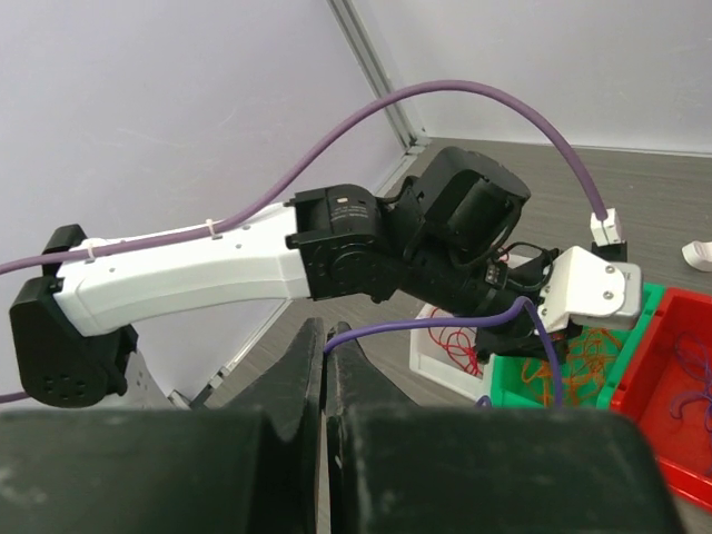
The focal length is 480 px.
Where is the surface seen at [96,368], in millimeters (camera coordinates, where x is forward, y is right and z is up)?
(356, -199, -78)

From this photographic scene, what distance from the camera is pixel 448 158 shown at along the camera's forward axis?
0.339m

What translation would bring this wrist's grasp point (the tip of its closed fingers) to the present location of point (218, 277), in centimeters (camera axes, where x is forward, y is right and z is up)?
(18.6, -8.7, 1.3)

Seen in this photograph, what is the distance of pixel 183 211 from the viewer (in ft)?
2.674

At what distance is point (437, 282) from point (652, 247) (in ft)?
1.351

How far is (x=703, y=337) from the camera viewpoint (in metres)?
0.504

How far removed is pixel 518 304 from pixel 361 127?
2.407 feet

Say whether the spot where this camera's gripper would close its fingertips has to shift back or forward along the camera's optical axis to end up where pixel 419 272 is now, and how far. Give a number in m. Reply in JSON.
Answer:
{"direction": "forward", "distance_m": 0.208}

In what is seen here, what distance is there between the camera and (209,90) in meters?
0.794

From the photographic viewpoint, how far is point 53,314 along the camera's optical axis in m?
0.323

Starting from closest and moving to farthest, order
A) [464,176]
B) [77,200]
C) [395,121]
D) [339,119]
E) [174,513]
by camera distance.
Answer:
[174,513], [464,176], [77,200], [339,119], [395,121]

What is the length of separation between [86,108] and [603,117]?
0.779 m

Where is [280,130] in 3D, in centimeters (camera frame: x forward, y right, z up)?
(90.0, -14.2, 25.6)

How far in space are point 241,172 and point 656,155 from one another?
26.12 inches

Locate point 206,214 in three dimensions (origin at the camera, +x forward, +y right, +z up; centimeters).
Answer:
(84.4, -26.6, 9.4)

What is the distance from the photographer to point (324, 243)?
32.5 centimetres

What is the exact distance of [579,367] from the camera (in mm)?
553

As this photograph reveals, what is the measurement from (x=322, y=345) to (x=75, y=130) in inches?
28.47

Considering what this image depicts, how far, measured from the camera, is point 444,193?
33.1 cm

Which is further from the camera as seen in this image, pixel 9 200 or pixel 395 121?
pixel 395 121

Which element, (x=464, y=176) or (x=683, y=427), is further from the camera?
(x=683, y=427)

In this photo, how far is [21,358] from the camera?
0.340 metres

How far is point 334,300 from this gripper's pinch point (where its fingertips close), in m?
0.695

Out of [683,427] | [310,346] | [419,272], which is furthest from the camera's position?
[683,427]

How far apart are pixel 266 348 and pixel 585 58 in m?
0.675

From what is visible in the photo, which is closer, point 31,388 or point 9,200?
point 31,388

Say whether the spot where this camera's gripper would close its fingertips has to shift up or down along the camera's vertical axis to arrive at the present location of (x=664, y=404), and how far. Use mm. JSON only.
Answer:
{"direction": "down", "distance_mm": 120}
